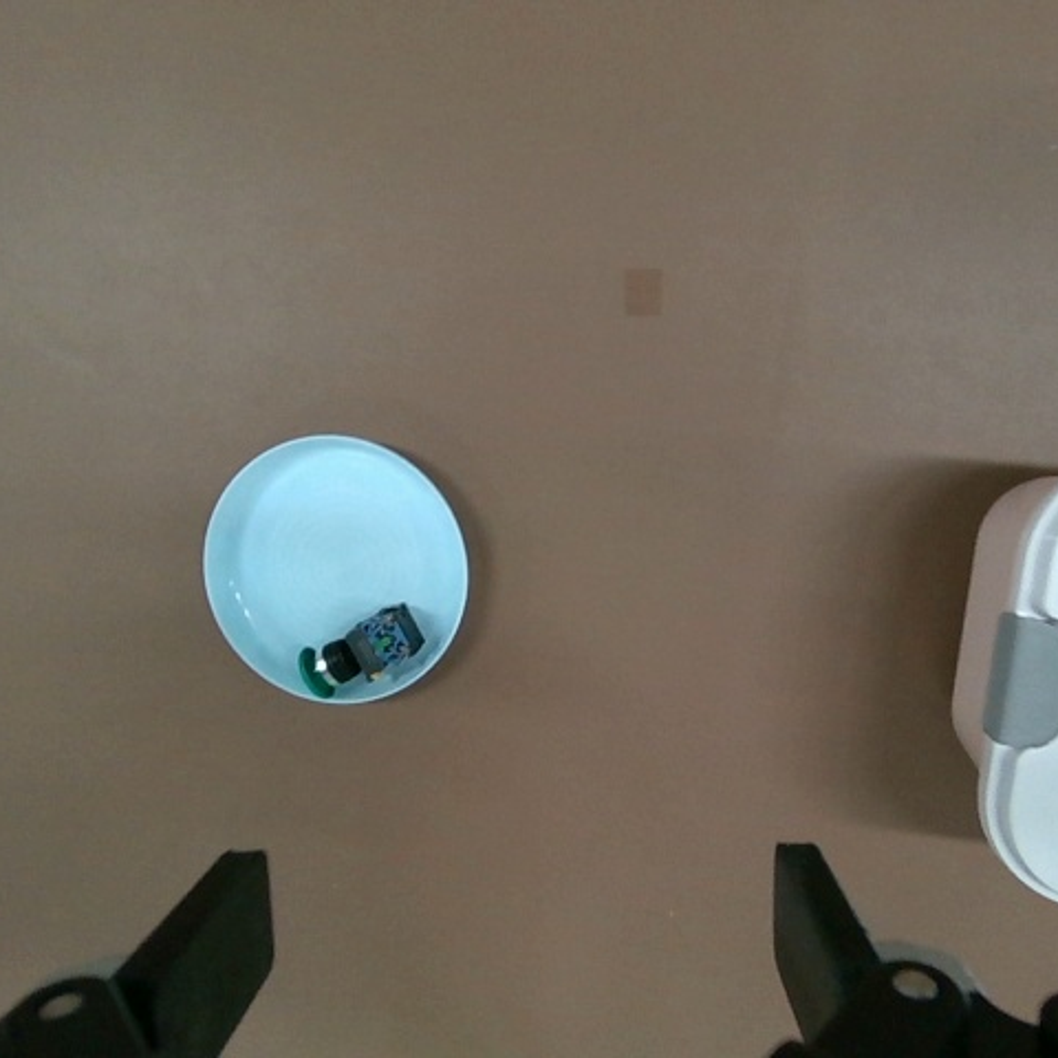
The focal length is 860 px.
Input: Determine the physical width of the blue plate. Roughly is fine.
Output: Probably around 18 centimeters.
